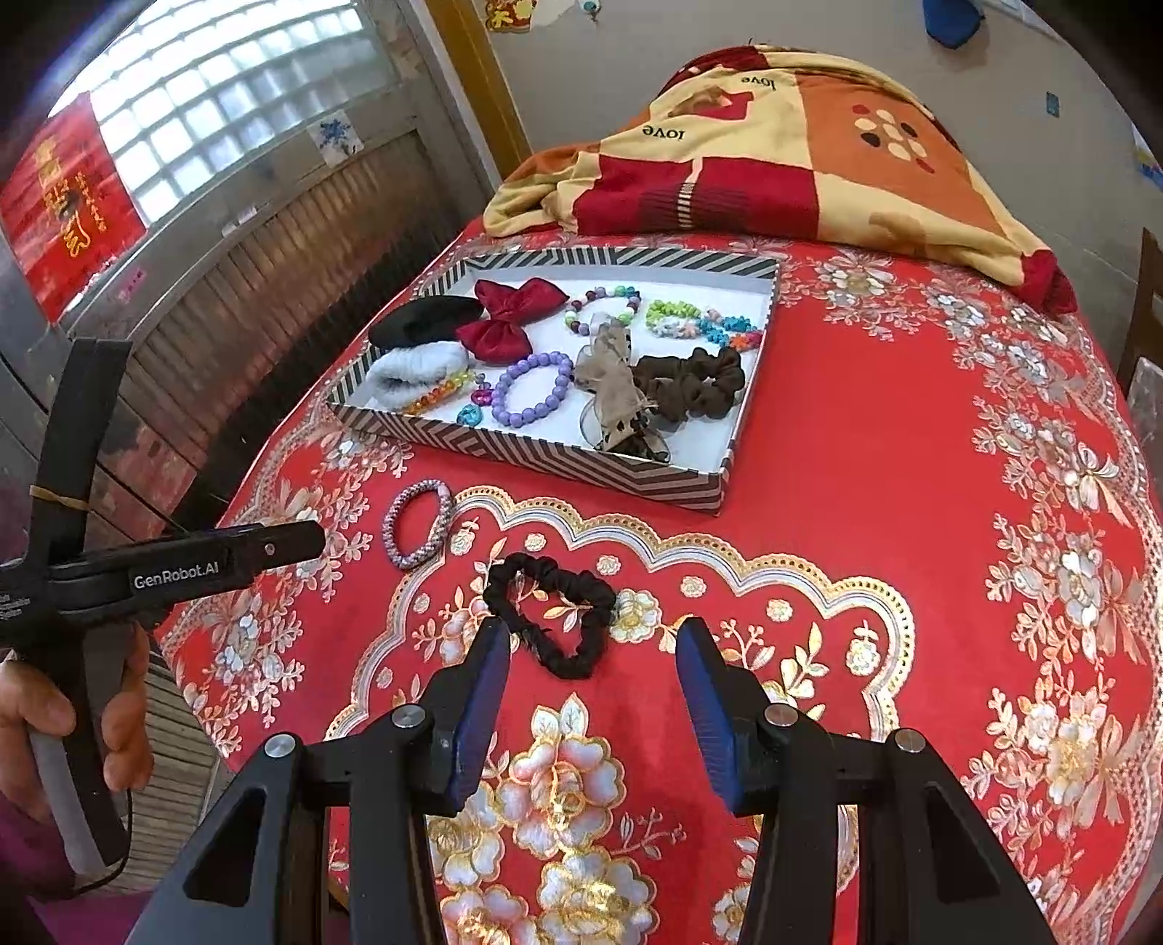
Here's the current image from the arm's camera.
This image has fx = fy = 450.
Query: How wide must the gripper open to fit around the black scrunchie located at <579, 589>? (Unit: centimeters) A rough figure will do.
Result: 4 centimeters
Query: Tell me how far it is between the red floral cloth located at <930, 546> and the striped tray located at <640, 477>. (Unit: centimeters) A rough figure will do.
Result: 17 centimeters
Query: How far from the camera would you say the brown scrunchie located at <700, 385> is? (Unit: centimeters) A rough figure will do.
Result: 26 centimeters
